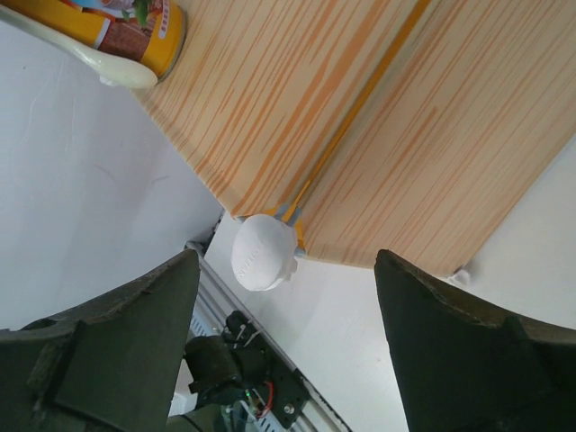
(1) Does the spot at [53, 308] appear closer to the camera than the spot at [418, 402] in this picture?
Options: Yes | No
Solution: No
(2) what is distance of the spot at [557, 301] to the camera
Options: 0.341 m | 0.699 m
Solution: 0.341 m
(3) Which is closest to the camera between the spot at [245, 294] and the spot at [342, 285]?
Options: the spot at [342, 285] | the spot at [245, 294]
Solution: the spot at [342, 285]
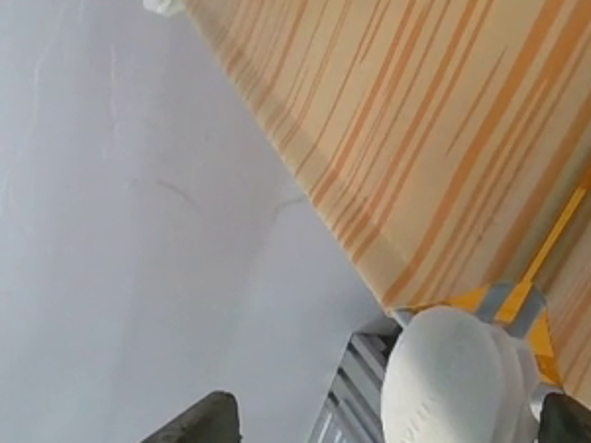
(4) Does the spot at [423, 73] appear closer to the camera than the spot at [580, 436] in this picture?
Options: No | Yes
Solution: No
(5) what is distance of the spot at [348, 128] to the camera
Options: 0.092 m | 0.064 m | 0.134 m | 0.194 m
Solution: 0.194 m
(6) Which is closest to the camera between the spot at [405, 10] and the spot at [197, 12]?
Options: the spot at [197, 12] | the spot at [405, 10]
Solution: the spot at [405, 10]
